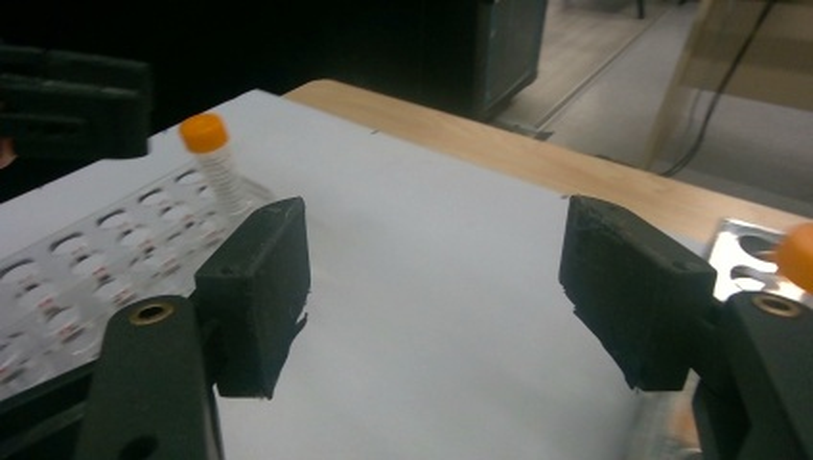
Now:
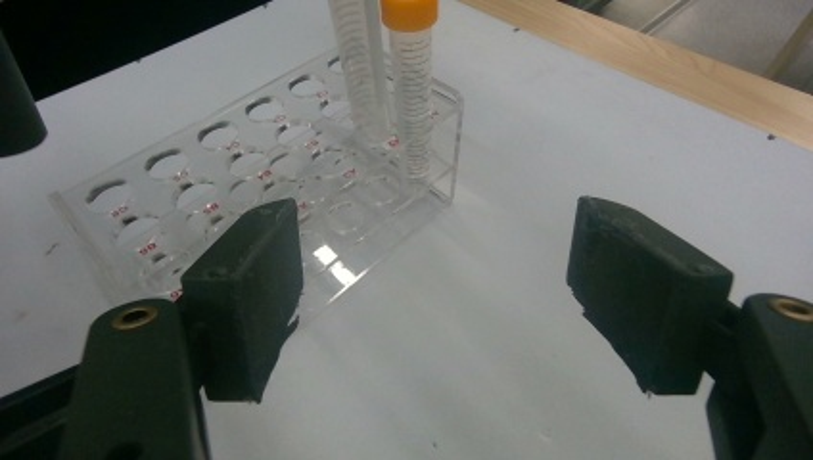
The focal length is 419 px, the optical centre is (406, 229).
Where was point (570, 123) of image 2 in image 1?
[406, 204]
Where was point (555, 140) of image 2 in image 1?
[391, 219]
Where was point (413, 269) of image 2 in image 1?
hidden
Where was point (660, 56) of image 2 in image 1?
[493, 144]
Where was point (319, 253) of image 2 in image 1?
hidden
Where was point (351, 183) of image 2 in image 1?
[170, 268]
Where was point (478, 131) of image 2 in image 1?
[329, 218]
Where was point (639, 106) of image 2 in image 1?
[463, 185]
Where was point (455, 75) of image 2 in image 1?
[316, 175]
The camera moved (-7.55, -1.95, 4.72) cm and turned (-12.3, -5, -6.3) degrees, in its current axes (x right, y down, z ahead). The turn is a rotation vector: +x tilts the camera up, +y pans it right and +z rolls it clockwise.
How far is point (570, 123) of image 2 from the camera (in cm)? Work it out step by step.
Same point in image 1: (406, 204)
Lens distortion: small
With the camera's turn undone = (406, 204) rotated by (12.3, 5, 6.3) degrees = (451, 113)
Shift in x = 451 - 570 = -119 px
Pixels from centre = 451 - 406 = 45 px
Depth = (focal length × move right - pixels from centre × move ahead) / shift = (419 × (-7.55) - 45 × 4.72) / (-119) = (-3163.45 - 212.4) / (-119) = -3375.85 / (-119) = 28.4 cm
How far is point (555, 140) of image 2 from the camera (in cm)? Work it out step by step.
Same point in image 1: (391, 219)
Lens distortion: small
With the camera's turn undone = (391, 219) rotated by (12.3, 5, 6.3) degrees = (434, 128)
Shift in x = 434 - 555 = -121 px
Pixels from centre = 434 - 406 = 28 px
Depth = (focal length × move right - pixels from centre × move ahead) / shift = (419 × (-7.55) - 28 × 4.72) / (-121) = (-3163.45 - 132.16) / (-121) = -3295.61 / (-121) = 27.2 cm
